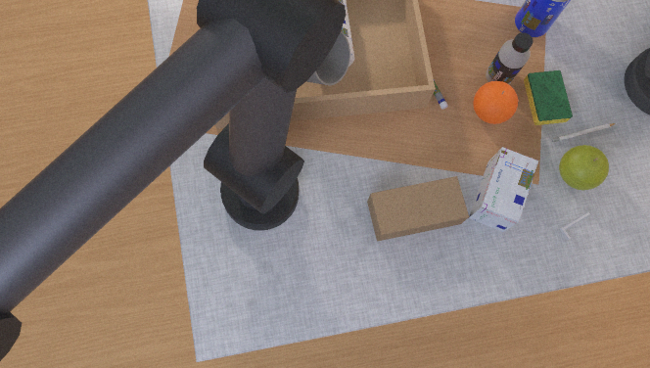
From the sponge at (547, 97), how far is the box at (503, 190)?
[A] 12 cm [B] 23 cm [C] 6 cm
[B]
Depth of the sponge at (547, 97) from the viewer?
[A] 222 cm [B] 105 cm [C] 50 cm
[B]
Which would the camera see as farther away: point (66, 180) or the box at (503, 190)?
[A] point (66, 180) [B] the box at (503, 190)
[B]
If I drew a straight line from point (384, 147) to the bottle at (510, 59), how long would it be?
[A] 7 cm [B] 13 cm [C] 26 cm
[C]
